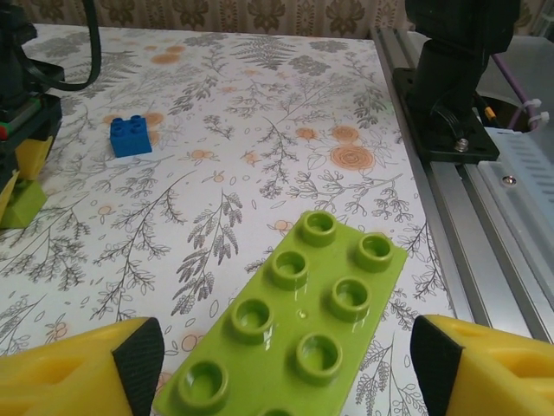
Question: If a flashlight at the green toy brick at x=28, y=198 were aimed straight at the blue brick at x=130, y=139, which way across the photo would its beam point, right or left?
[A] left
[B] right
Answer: B

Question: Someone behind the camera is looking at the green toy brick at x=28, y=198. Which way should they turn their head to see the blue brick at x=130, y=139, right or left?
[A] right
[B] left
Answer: A

